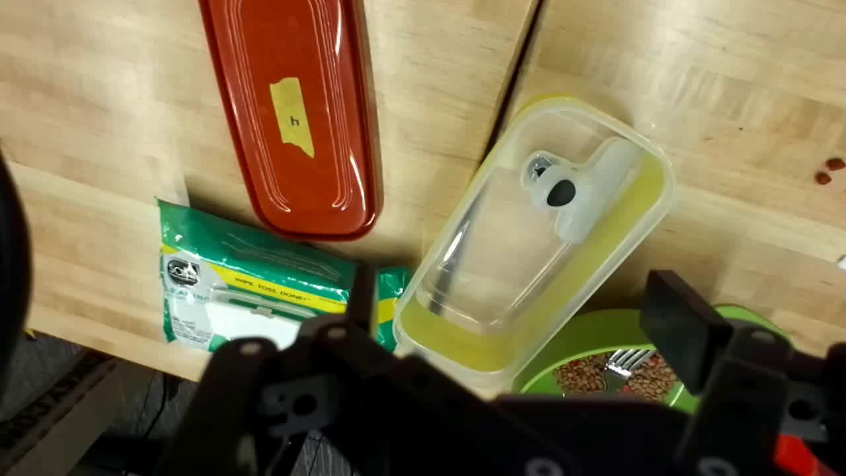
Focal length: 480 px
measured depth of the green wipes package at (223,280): 434 mm
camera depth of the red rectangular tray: 365 mm
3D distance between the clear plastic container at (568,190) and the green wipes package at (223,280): 305 mm
